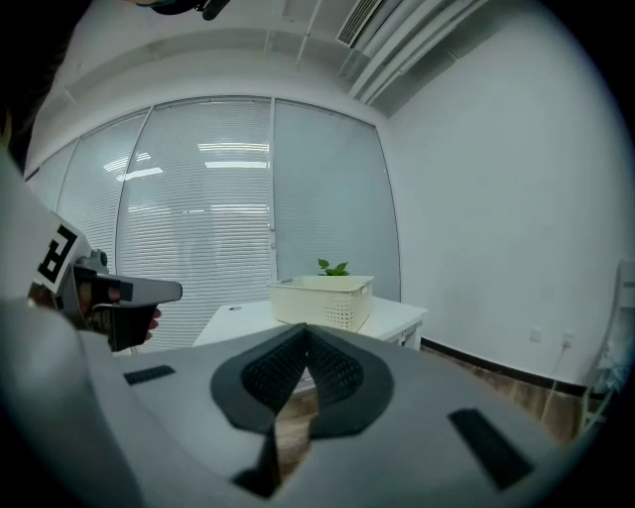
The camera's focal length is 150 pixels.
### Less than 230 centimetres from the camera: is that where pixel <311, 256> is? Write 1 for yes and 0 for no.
1

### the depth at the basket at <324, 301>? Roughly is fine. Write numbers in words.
Forty centimetres.

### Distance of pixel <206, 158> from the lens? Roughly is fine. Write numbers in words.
Seventy-seven centimetres.

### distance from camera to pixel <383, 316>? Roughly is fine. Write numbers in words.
Fifty centimetres.

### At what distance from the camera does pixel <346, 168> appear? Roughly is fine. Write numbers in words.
One hundred eleven centimetres.

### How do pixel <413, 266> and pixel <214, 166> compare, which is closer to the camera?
Pixel <214, 166>.

